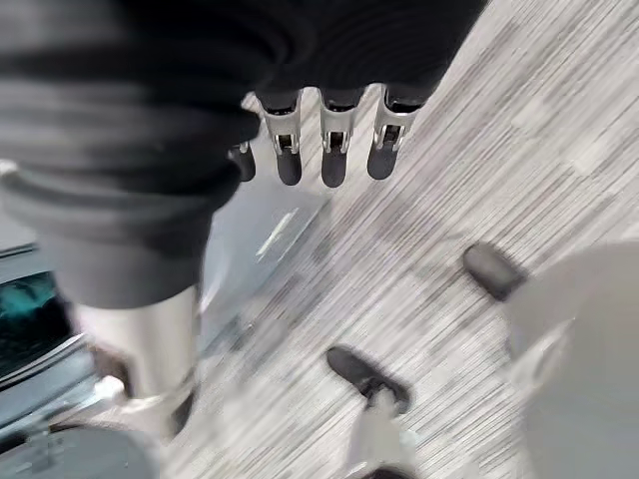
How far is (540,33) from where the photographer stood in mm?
499

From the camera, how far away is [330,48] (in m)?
0.066

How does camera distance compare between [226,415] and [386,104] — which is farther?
[226,415]

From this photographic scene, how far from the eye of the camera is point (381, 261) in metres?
0.616

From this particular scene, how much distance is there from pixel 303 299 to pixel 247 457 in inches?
17.58

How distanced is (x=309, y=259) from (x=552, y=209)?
43.3 cm

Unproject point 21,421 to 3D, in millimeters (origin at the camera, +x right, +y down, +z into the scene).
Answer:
(-318, 190, 350)

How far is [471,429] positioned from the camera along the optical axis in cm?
60.2

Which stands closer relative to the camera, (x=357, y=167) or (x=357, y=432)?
(x=357, y=432)

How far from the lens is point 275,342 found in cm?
72.4

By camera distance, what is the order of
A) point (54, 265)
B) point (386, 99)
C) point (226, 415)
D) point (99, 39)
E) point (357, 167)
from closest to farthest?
point (99, 39), point (54, 265), point (386, 99), point (357, 167), point (226, 415)

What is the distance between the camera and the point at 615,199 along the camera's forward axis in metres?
0.485

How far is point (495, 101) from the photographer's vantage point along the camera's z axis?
0.526m

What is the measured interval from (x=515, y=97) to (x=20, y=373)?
2.575ft

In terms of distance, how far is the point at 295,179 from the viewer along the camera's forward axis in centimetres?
17.6

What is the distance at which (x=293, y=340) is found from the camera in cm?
70.6

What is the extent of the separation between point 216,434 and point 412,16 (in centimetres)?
95.1

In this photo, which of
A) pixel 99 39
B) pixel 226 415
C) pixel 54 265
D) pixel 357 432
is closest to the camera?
pixel 99 39

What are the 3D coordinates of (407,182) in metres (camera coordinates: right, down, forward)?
(0.192, -0.132, 0.584)

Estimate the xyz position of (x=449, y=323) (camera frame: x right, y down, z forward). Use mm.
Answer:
(273, 132, 590)

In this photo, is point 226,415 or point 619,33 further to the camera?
point 226,415

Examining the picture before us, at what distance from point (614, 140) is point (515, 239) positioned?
0.201 m

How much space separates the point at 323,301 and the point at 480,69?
504mm
